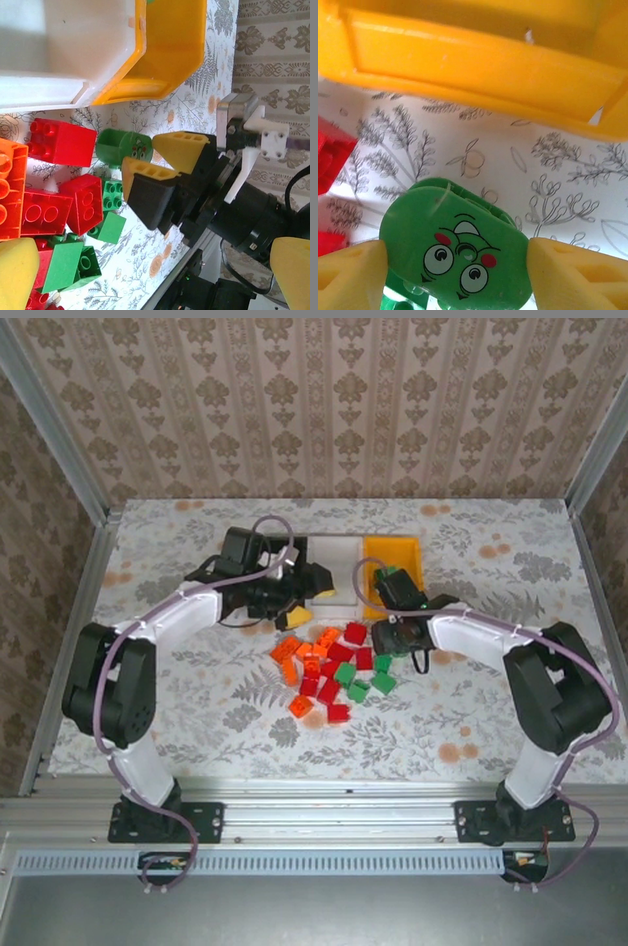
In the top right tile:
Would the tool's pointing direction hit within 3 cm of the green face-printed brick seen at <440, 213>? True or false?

true

